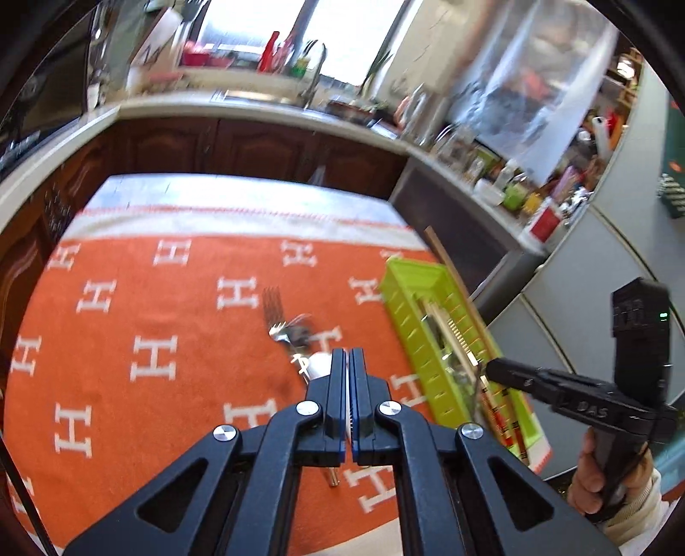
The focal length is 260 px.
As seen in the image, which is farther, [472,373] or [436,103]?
[436,103]

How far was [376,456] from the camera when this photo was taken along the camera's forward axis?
0.07 m

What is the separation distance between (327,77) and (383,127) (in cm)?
44.1

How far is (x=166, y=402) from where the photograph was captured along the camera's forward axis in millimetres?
171

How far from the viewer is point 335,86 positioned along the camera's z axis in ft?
3.74

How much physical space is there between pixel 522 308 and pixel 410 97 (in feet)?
3.21

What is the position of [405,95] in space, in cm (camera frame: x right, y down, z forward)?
(36.7, -111.8, 117.1)

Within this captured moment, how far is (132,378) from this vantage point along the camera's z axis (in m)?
0.17

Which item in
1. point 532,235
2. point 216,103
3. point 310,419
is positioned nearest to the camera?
point 310,419

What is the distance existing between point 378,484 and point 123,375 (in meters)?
0.24

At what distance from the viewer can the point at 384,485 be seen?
0.18 m

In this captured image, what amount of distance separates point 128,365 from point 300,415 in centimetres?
20.5

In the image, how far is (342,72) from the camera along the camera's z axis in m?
1.11

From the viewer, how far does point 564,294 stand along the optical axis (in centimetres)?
49.6

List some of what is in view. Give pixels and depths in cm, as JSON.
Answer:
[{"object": "fork", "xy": [274, 308], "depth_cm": 28.5}]

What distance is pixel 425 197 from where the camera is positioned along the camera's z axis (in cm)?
90.2

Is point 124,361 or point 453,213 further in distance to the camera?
point 453,213

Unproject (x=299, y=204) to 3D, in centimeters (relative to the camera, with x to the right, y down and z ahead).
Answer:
(-7.9, -16.3, 47.9)
